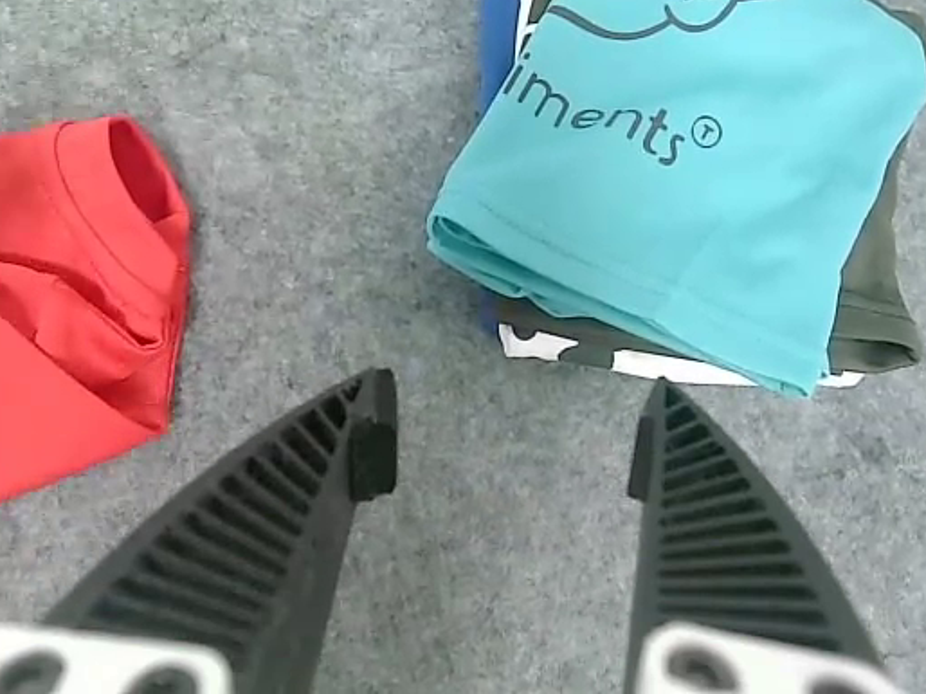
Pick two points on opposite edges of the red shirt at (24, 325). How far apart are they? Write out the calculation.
Real size ≈ 11.9 cm
Opposite edges: (24, 134), (24, 491)
Size in pixels = 491 − 134 = 357 px
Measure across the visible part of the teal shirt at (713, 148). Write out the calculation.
Real size ≈ 13.3 cm
Opposite edges: (512, 71), (867, 208)
Size in pixels = √((867 − 512)² + (208 − 71)²) = 381 px
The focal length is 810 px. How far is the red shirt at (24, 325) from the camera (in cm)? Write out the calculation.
Depth = focal length × real size / size in pixels = 810 × 11.9 / 357 = 27.0 cm
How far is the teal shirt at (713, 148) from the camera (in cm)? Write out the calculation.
Depth = focal length × real size / size in pixels = 810 × 13.3 / 381 = 28.3 cm
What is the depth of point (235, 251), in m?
0.31
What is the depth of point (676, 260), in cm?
27.2
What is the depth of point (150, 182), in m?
0.29
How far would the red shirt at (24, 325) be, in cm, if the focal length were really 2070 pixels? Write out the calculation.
Depth = focal length × real size / size in pixels = 2070 × 11.9 / 357 = 69.0 cm
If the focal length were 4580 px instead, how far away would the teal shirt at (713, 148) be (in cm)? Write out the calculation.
Depth = focal length × real size / size in pixels = 4580 × 13.3 / 381 = 159.9 cm
